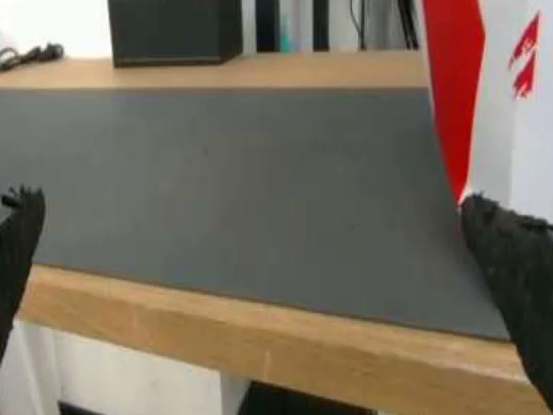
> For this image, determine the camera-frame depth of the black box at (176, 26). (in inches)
31.7 in
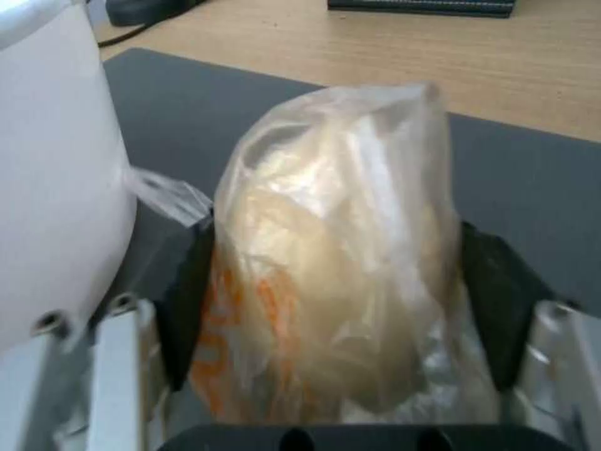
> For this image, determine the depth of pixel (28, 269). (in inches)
4.7 in
